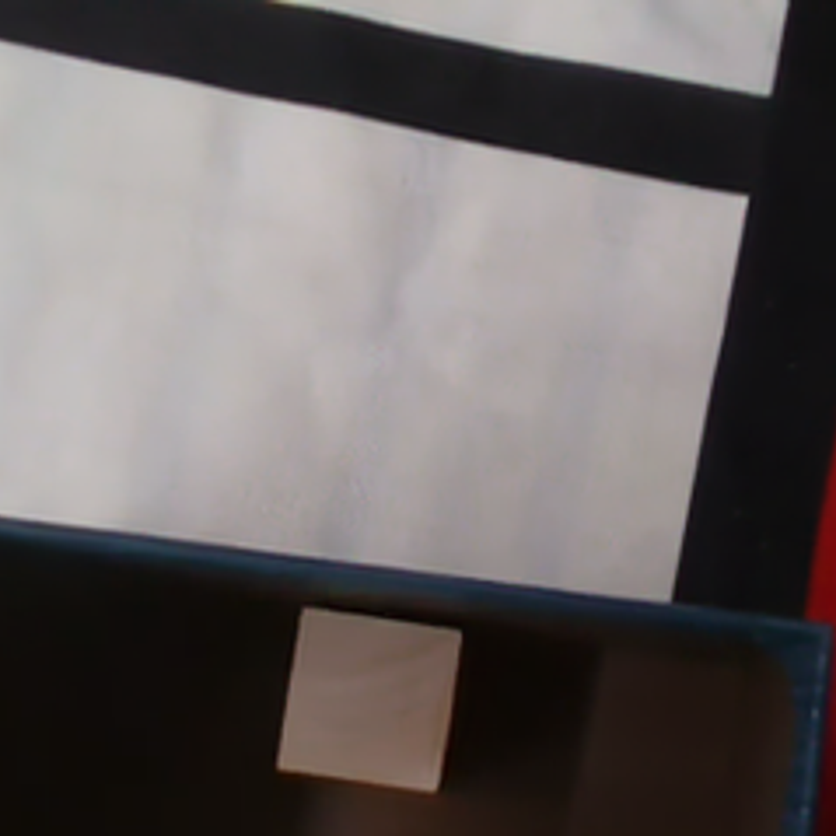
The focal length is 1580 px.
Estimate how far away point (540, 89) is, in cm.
33.0
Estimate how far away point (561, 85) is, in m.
0.33
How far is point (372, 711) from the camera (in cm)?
28.5
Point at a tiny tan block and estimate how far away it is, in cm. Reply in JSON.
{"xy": [376, 666], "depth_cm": 28.5}
